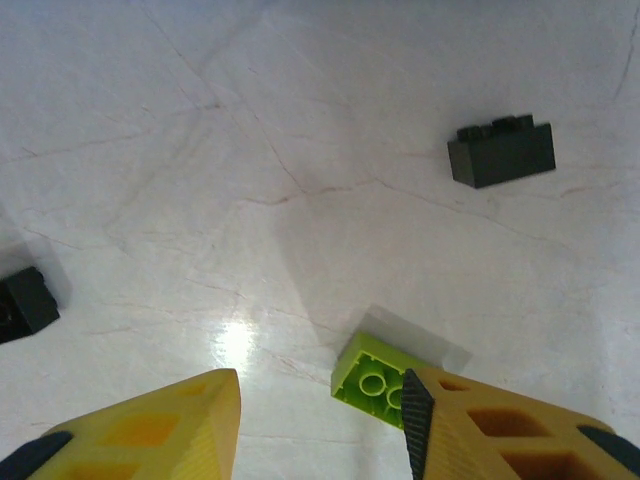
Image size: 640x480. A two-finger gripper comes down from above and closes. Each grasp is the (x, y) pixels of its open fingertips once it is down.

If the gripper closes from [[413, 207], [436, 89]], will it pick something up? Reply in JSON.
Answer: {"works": false, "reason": "slips"}

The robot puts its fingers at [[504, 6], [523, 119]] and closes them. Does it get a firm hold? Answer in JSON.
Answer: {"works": false, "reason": "finger_hits_object"}

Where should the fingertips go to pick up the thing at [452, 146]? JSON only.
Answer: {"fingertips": [[479, 95], [496, 198]]}

